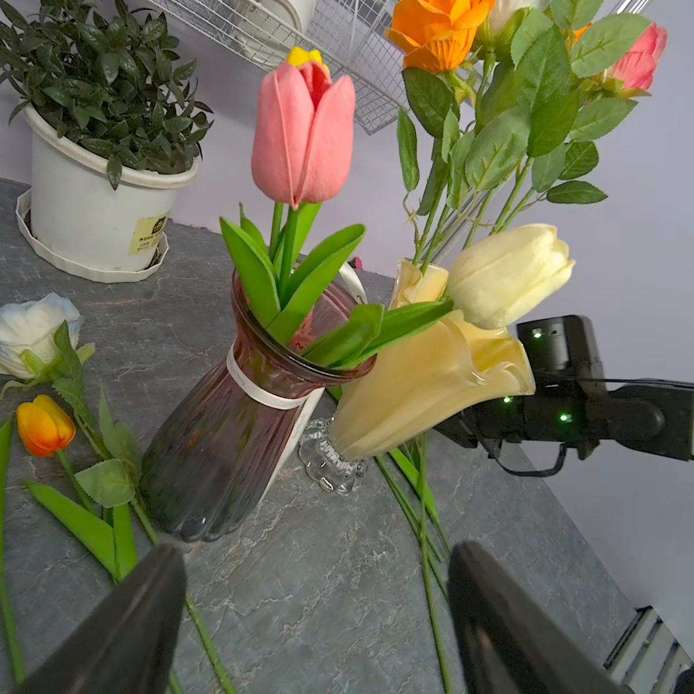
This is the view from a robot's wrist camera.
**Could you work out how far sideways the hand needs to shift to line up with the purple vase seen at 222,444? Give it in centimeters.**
left by 6.0

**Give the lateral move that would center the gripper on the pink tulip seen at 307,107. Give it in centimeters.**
left by 0.1

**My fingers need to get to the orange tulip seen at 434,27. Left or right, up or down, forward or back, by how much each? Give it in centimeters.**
right by 8.6, up by 14.8, forward by 26.9

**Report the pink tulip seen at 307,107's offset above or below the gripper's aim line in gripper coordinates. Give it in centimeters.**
up by 9.5

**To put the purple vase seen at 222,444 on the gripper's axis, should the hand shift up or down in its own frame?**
down

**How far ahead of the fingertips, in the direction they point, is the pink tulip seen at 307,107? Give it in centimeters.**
8.5

